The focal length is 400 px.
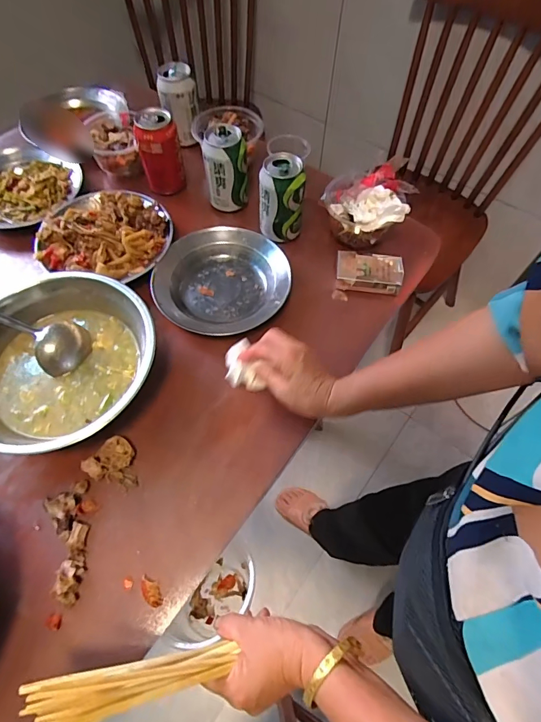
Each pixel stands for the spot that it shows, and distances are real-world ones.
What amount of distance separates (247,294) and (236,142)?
215 millimetres

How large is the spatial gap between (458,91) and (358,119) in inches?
15.92

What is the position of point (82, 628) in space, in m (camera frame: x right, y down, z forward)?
(-0.184, 0.261, 0.390)

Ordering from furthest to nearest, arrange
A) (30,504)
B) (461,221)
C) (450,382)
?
(461,221) → (30,504) → (450,382)

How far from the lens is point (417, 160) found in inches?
49.82

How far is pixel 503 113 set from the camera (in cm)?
102.4

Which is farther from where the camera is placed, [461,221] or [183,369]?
[461,221]

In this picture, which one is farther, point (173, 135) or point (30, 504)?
point (173, 135)

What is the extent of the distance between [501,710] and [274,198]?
0.554 m

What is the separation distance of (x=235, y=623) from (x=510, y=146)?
1.263 metres

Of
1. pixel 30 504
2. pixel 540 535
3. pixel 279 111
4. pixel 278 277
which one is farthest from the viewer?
pixel 279 111

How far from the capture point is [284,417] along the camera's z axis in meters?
0.499

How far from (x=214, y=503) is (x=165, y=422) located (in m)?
0.115

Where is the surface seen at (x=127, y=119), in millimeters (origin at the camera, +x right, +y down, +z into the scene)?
(-245, -415, 686)

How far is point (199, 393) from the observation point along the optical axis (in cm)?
50.6

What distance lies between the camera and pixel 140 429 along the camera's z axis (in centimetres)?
47.7

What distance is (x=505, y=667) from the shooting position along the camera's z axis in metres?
0.238

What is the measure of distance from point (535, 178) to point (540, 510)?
1.225 m

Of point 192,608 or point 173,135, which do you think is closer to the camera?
point 192,608

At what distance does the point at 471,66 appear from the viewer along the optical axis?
1023 mm

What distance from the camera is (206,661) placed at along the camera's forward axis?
13.46 inches

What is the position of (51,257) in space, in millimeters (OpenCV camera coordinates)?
(-314, -147, 571)

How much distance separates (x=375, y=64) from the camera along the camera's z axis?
1235mm
